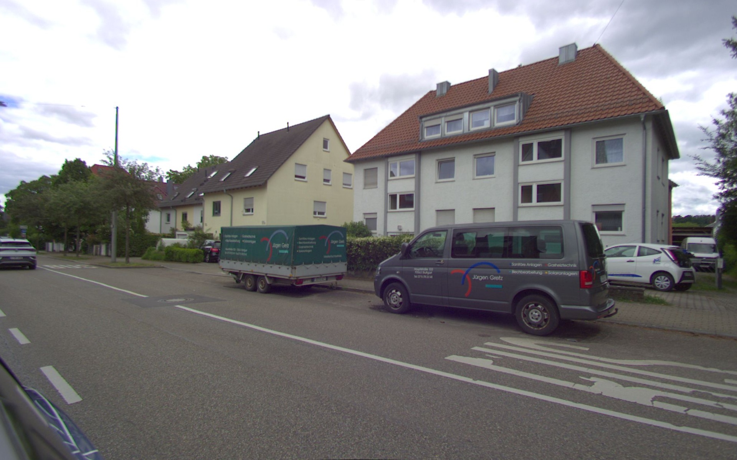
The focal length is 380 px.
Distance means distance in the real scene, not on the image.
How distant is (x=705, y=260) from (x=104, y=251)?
4393 centimetres

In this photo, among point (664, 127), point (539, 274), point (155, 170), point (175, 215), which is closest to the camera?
point (539, 274)

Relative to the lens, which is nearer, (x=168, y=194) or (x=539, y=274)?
(x=539, y=274)

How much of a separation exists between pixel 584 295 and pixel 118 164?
26714 mm

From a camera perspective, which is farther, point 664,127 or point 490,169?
point 490,169

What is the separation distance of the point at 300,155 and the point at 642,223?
74.4ft

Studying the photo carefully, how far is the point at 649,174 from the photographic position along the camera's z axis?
586 inches

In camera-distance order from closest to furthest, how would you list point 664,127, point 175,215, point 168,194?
1. point 664,127
2. point 175,215
3. point 168,194

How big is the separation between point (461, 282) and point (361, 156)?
1829 centimetres

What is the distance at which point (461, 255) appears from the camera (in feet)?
24.7

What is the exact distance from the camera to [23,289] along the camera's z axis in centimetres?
1209

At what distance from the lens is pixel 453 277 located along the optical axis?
24.5ft

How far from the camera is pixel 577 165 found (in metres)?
16.5

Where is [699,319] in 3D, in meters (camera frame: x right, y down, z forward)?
(6.47, 1.69, 7.36)

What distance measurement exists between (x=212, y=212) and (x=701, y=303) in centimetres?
3229

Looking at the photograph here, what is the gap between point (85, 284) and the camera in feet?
46.3

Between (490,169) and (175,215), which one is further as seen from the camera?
(175,215)

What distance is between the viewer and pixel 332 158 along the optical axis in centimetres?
3283

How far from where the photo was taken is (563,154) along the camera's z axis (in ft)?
55.1

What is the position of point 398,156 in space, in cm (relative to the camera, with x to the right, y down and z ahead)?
(212, -414, 2258)

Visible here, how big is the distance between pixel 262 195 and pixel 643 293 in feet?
79.3

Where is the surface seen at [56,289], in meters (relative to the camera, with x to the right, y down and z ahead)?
(-9.80, 1.91, 12.24)

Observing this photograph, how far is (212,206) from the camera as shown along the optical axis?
109 feet
